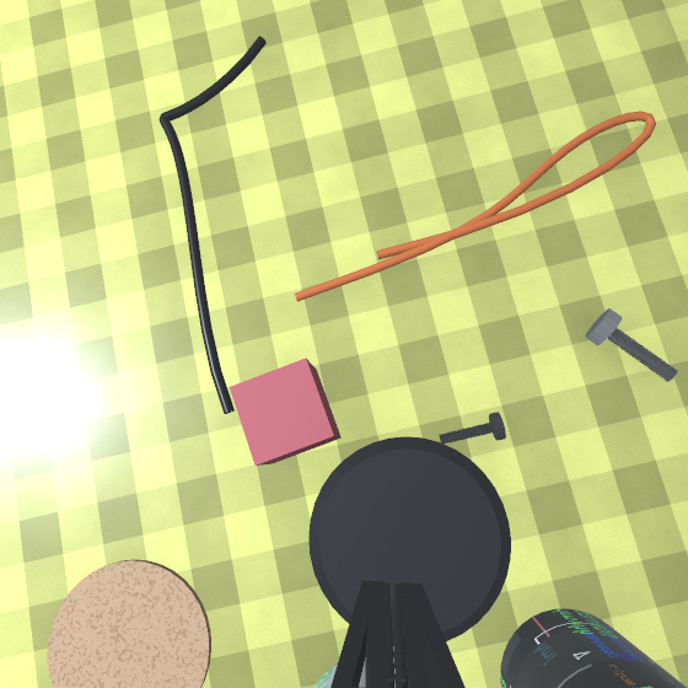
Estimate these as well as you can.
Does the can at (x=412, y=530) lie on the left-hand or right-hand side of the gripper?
Right.
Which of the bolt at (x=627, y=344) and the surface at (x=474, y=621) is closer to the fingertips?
The surface at (x=474, y=621).
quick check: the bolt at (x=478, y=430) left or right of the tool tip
Right.
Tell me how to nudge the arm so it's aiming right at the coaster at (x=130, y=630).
126 millimetres left, 156 millimetres down.
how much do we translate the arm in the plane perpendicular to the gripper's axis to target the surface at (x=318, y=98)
35 millimetres left, 108 millimetres up.
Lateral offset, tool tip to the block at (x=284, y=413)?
44 millimetres left.
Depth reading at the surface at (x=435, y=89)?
346 millimetres.
